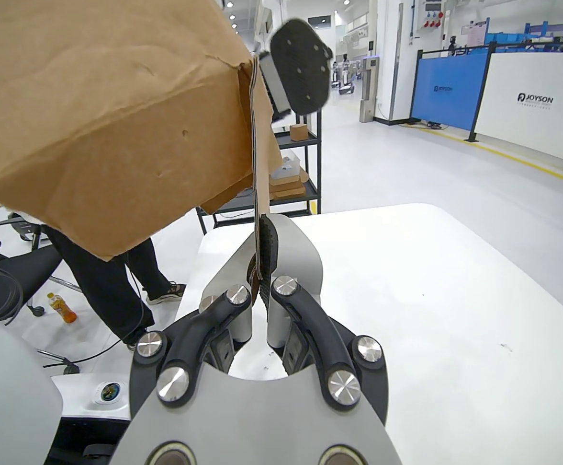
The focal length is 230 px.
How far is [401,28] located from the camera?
119.87 inches

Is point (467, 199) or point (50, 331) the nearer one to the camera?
point (50, 331)

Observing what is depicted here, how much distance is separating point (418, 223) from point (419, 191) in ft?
5.962

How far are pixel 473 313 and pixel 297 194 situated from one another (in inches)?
44.35

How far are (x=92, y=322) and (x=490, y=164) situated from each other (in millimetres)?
3603

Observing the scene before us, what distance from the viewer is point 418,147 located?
3.012m

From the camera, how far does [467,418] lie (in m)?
0.234

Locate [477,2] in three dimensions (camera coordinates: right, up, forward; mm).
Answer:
(3162, 3660, 3335)

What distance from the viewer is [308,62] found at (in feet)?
0.475

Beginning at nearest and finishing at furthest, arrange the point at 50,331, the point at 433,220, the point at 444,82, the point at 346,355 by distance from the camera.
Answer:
1. the point at 346,355
2. the point at 433,220
3. the point at 50,331
4. the point at 444,82

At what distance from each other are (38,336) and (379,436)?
5.755 feet

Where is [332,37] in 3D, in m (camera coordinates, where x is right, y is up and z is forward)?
(0.997, 3.881, 4.438)

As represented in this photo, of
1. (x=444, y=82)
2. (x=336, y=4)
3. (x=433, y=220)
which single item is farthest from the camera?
(x=336, y=4)

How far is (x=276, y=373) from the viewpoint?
0.291m

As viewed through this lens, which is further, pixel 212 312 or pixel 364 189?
pixel 364 189

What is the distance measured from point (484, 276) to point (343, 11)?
594.5 cm

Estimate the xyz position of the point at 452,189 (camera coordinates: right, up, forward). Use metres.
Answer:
(1.482, 0.373, 2.047)

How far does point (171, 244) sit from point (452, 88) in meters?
3.907

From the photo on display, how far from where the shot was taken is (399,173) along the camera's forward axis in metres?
2.405

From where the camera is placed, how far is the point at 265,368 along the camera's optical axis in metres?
0.297

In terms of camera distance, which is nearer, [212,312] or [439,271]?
[212,312]

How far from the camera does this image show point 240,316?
0.081 meters

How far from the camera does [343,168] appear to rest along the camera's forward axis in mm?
2672
